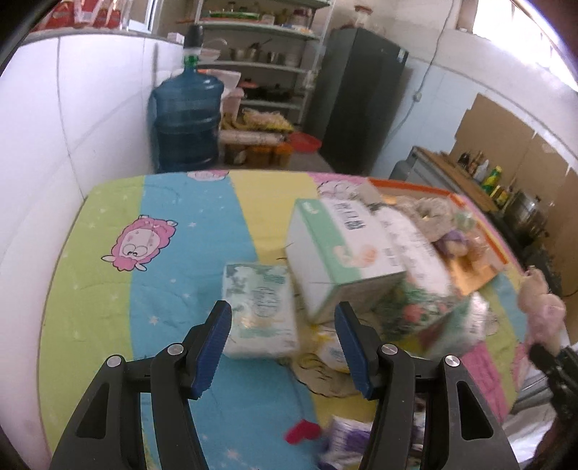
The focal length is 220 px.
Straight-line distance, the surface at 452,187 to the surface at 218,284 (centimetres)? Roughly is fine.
125 cm

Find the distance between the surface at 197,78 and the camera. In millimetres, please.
579 mm

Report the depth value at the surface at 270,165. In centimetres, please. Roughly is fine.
93 cm

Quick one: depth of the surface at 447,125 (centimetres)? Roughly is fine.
126 cm

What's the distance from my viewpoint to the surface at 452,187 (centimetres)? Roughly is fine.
92 cm

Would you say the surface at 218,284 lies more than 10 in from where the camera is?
Nope

